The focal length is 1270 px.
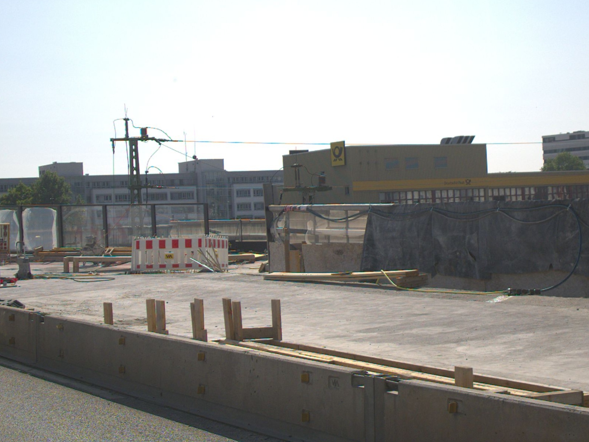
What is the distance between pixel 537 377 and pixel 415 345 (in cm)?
271

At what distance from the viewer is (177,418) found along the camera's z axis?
947 cm

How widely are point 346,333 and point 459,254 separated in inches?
268

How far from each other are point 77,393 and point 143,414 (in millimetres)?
1334

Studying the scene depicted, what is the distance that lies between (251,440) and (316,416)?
72 centimetres

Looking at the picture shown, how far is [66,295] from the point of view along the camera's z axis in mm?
24314

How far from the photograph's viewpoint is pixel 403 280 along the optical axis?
2373 centimetres

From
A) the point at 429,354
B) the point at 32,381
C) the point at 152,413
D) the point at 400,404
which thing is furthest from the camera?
the point at 429,354

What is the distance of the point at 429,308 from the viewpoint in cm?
1796

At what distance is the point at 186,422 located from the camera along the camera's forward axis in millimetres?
9237

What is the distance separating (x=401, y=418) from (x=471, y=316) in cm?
968

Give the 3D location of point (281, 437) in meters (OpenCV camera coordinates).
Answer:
(-0.09, 1.42, 8.36)

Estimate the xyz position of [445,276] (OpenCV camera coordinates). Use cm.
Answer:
(269, 98, 2260)

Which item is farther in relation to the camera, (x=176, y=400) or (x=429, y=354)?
(x=429, y=354)

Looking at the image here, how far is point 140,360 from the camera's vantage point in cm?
1044

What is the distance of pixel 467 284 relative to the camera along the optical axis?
22.2m

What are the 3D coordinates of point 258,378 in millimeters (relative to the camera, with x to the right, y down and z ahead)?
(-243, 1073, 8668)

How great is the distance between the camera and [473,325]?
15.8 m

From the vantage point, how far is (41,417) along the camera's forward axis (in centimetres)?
972

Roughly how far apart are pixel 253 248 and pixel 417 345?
31005mm

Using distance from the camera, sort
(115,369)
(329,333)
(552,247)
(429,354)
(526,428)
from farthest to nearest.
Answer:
(552,247)
(329,333)
(429,354)
(115,369)
(526,428)

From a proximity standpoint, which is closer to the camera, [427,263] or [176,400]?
[176,400]

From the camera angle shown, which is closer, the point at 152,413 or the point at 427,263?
the point at 152,413
